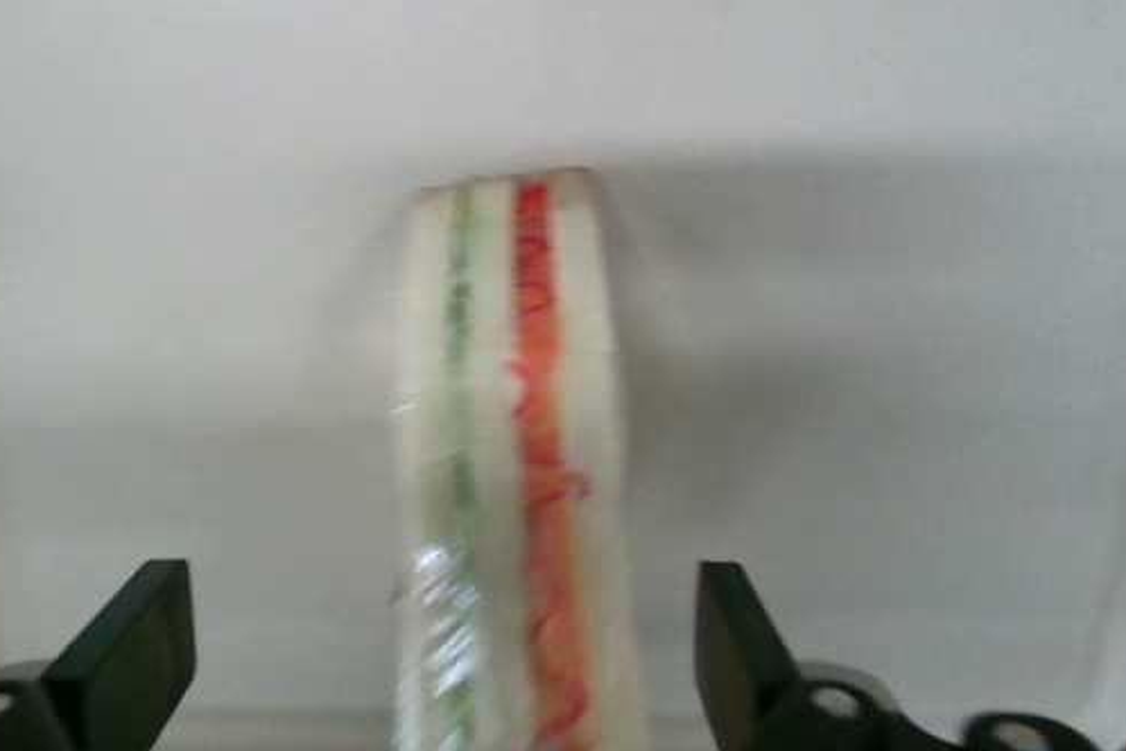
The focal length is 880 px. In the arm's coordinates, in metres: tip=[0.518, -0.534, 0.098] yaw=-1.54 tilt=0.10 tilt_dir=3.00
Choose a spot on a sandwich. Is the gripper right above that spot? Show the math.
Sandwich: pixel (518, 485)
Where the gripper would land: (459, 525)
Offset right in the image ≈ 0.012 m
Offset up in the image ≈ 0.008 m
Image right, in the arm's axes = (cos(yaw), sin(yaw)) = (cos(-1.54), sin(-1.54)) = (0.031, -1.000)
Image up, in the arm's axes = (-sin(yaw), cos(yaw)) = (1.000, 0.031)
Move = offset right · image right + offset up · image up = 0.012 · (0.031, -1.000) + 0.008 · (1.000, 0.031) = (0.008, -0.012) m
New position = tip + move = (0.518, -0.534) + (0.008, -0.012) = (0.526, -0.546) m
Distance to move = √(0.008² + (-0.012)²) = 0.014 m
Lined up (within 0.02 m)? 0.014 < 0.02, so yes
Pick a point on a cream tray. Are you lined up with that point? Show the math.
Cream tray: pixel (127, 191)
Where the gripper would land: (459, 525)
Offset right in the image ≈ -0.095 m
Offset up in the image ≈ 0.059 m
Image right, in the arm's axes = (cos(yaw), sin(yaw)) = (cos(-1.54), sin(-1.54)) = (0.031, -1.000)
Image up, in the arm's axes = (-sin(yaw), cos(yaw)) = (1.000, 0.031)
Move = offset right · image right + offset up · image up = -0.095 · (0.031, -1.000) + 0.059 · (1.000, 0.031) = (0.056, 0.097) m
New position = tip + move = (0.518, -0.534) + (0.056, 0.097) = (0.574, -0.437) m
Distance to move = √(0.056² + 0.097²) = 0.112 m
Lined up (within 0.02 m)? 0.112 ≥ 0.02, so no
